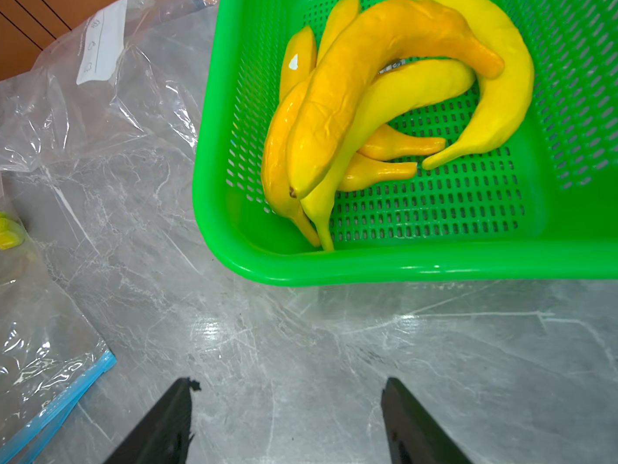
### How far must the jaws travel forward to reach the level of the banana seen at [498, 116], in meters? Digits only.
0.162

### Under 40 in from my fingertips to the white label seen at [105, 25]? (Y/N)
Y.

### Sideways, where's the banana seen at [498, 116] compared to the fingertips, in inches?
right 6.0

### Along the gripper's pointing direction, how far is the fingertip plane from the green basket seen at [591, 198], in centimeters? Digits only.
10.6

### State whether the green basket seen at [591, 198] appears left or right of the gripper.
right

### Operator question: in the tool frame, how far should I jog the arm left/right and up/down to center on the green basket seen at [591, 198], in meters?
right 0.184; up 0.022

